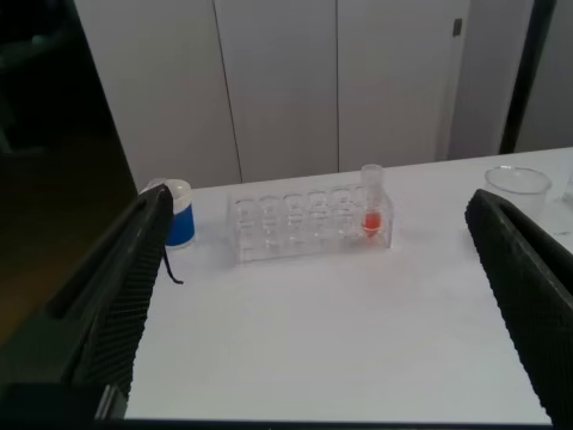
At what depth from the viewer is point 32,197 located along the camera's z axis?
2.424 m

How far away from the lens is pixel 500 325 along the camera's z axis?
0.446 m

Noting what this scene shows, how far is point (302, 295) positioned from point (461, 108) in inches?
47.48

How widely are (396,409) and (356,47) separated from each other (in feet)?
3.883

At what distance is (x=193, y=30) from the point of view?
122.3cm

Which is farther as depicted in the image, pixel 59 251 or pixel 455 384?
pixel 59 251

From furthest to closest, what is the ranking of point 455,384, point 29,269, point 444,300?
point 29,269
point 444,300
point 455,384

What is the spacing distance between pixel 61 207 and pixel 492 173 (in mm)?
2409

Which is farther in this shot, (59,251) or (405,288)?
(59,251)

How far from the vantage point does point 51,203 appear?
2.347 meters

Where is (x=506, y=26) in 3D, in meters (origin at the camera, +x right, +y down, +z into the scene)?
(0.692, -0.592, 1.206)

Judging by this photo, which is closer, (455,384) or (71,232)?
(455,384)

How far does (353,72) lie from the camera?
133.9 cm

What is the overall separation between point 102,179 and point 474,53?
7.427ft

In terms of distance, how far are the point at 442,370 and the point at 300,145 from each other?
47.41 inches

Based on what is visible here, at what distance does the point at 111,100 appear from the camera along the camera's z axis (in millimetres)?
1235

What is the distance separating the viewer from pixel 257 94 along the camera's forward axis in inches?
54.92

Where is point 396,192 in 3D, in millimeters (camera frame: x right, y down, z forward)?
(198, -40, 696)

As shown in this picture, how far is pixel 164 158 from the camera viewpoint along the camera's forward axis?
1401 mm

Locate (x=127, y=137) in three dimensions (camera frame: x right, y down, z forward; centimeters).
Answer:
(-54.6, -26.4, 131.3)

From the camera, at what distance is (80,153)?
2936mm

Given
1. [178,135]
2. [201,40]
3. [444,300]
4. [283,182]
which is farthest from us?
[178,135]

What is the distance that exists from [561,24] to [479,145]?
594mm
